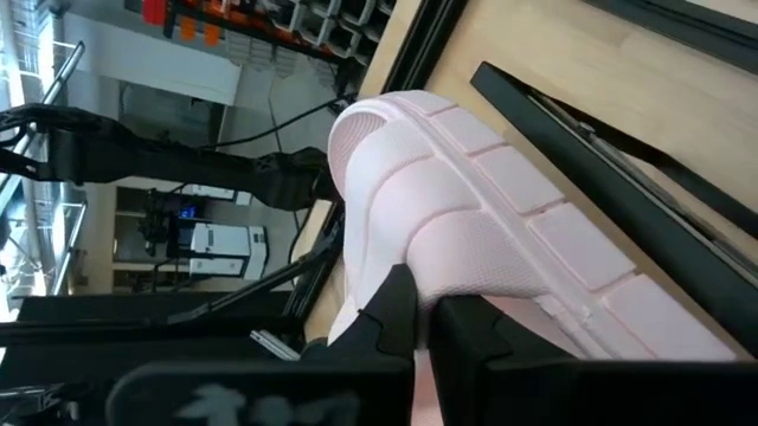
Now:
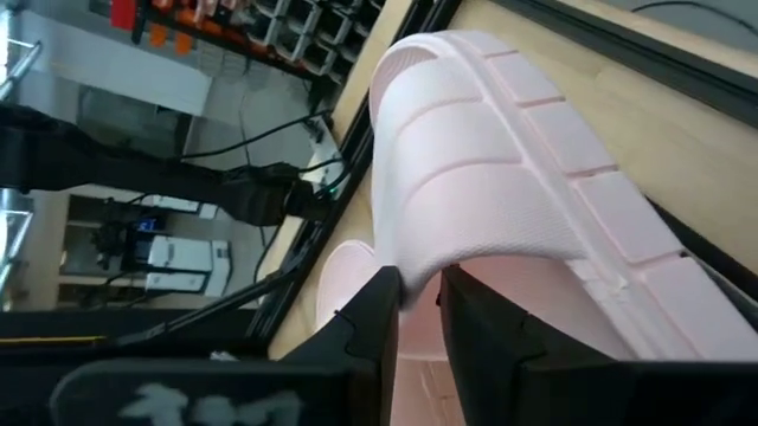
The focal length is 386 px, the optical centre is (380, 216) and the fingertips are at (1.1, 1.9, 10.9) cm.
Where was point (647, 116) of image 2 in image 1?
[672, 83]
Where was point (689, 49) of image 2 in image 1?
[720, 9]
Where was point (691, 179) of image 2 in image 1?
[710, 142]
